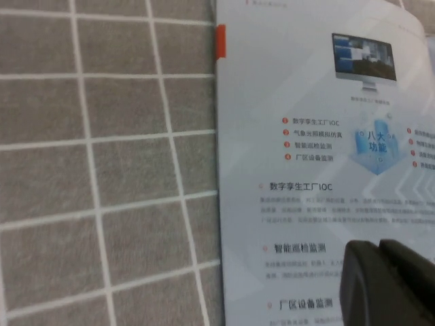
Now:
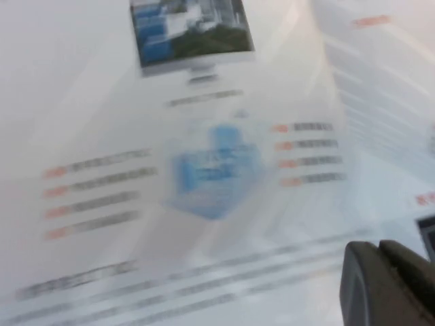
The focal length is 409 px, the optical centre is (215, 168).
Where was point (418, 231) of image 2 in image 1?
out of view
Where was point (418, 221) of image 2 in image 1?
out of view
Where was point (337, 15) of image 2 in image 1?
out of view
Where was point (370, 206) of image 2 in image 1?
out of view
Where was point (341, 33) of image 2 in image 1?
out of view
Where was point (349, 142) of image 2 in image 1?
out of view
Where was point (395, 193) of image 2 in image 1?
out of view
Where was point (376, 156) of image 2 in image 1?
out of view
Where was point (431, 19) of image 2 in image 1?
out of view
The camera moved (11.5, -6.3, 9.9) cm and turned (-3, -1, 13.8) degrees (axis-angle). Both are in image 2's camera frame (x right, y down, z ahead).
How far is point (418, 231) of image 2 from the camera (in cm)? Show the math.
In image 1: out of view, so can't triangulate
Depth by eye ~ 26.3 cm
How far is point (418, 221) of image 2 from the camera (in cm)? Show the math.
In image 1: out of view, so can't triangulate
Depth by eye ~ 26.6 cm
